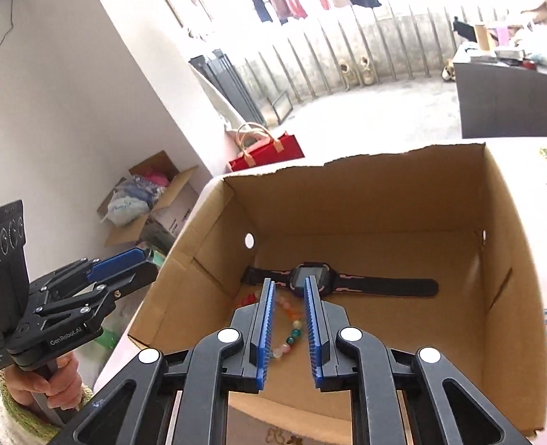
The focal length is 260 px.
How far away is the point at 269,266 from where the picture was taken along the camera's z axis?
321mm

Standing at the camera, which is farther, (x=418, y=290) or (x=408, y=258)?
(x=408, y=258)

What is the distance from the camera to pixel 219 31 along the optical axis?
1.786m

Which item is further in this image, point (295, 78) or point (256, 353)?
point (295, 78)

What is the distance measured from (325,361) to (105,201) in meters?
1.495

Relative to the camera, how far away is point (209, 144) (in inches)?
45.52

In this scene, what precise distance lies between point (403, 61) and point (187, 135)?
68.36 inches

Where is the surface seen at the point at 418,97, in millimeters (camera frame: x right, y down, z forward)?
(960, -845, 1364)

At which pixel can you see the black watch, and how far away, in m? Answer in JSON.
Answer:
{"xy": [324, 278], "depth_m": 0.258}

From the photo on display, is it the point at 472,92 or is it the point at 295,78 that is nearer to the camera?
the point at 472,92

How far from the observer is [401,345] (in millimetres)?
186

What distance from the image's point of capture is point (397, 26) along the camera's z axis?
4.391 feet

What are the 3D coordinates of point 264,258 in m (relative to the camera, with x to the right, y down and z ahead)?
(-0.012, 0.047, 0.335)

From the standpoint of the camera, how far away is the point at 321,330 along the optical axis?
0.082 meters

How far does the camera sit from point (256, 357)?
0.235 feet

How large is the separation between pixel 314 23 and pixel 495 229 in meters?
2.099

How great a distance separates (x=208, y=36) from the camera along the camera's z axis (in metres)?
1.797

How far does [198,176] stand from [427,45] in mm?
1917
